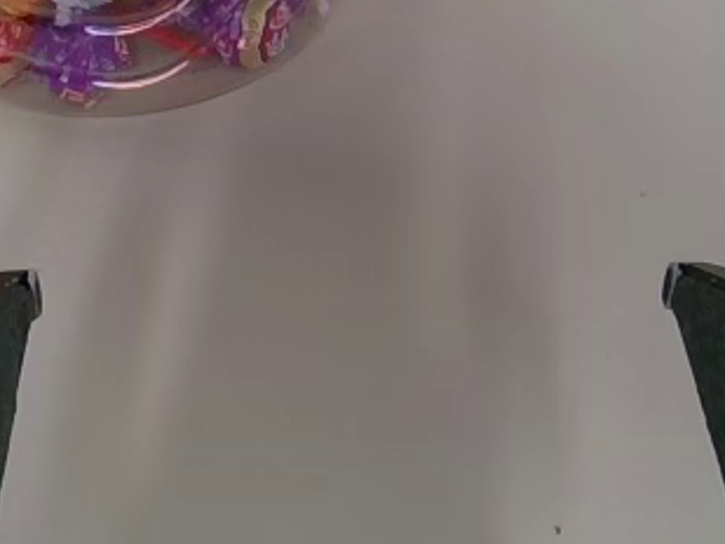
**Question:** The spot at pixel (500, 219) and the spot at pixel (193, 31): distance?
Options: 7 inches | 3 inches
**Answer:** 3 inches

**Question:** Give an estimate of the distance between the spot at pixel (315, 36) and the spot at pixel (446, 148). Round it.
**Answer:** 2 inches.

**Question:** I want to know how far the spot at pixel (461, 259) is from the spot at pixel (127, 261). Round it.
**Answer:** 3 inches.

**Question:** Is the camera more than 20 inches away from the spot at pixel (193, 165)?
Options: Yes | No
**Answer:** No

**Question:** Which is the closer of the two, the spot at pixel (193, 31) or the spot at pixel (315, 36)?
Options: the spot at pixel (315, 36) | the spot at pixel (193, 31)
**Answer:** the spot at pixel (193, 31)

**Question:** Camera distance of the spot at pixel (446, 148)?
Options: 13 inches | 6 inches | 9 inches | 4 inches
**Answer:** 9 inches

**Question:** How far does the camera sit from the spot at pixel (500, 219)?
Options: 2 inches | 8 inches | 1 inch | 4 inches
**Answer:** 8 inches

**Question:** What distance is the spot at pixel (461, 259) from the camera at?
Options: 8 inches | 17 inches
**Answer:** 8 inches

